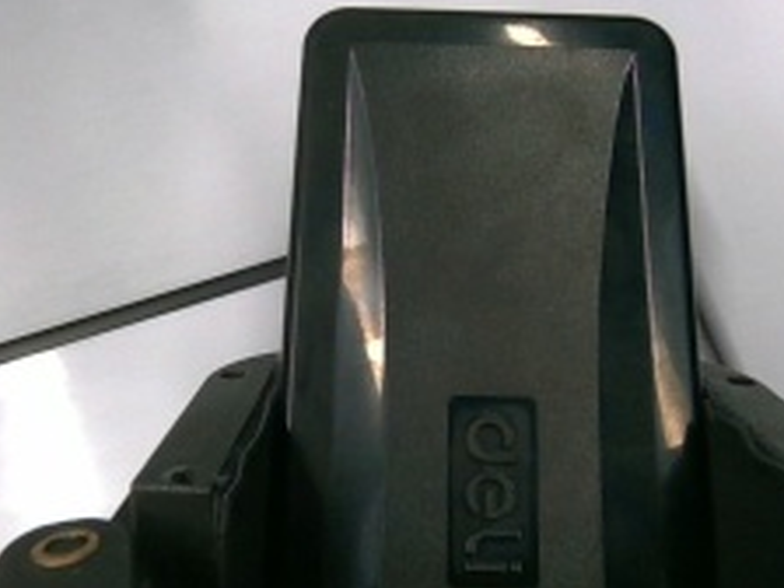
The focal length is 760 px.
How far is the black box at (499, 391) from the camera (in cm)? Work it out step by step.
Actual size ≈ 4.3 cm
Edges: (285, 391), (694, 391)
Apparent size = 694 - 285 = 409 px
Distance from the camera = focal length · actual size / apparent size = 760 · 4.3 / 409 = 8.0 cm
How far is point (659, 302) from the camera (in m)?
0.082
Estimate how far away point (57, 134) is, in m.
0.133
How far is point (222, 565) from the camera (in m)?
0.064
